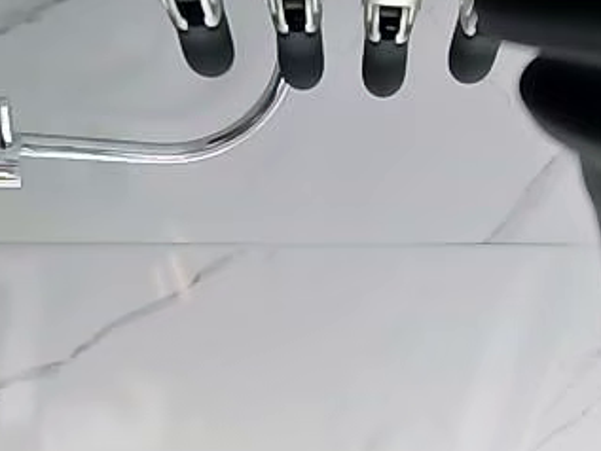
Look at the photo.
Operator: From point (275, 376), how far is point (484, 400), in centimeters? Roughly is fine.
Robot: ~37 cm
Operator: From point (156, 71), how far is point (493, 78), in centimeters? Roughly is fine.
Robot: ~40 cm
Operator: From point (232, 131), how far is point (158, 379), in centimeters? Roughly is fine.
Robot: ~35 cm
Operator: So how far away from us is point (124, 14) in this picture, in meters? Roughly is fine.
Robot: ~0.58 m
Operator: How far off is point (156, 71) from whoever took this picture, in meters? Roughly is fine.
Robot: ~0.61 m
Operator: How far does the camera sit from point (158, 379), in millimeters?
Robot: ~758 mm
